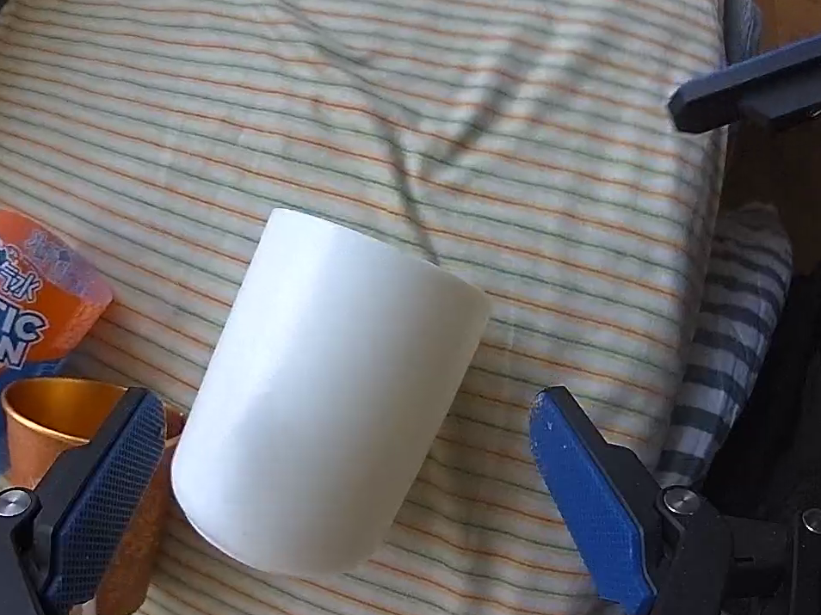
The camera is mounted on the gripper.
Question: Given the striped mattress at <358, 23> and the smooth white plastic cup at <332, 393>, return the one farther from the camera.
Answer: That's the striped mattress.

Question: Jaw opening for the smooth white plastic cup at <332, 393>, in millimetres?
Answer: About 65mm.

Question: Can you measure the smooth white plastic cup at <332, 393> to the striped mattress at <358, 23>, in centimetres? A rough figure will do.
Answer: About 17cm apart.

